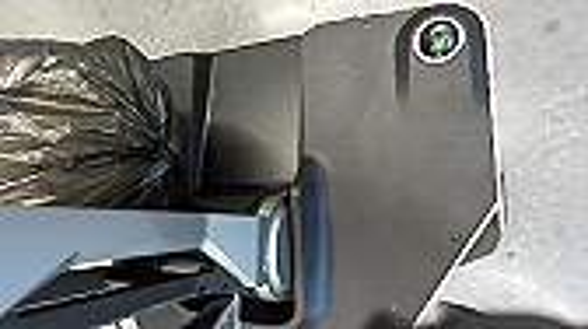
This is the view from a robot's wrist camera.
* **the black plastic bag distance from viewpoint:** 0.313 m.
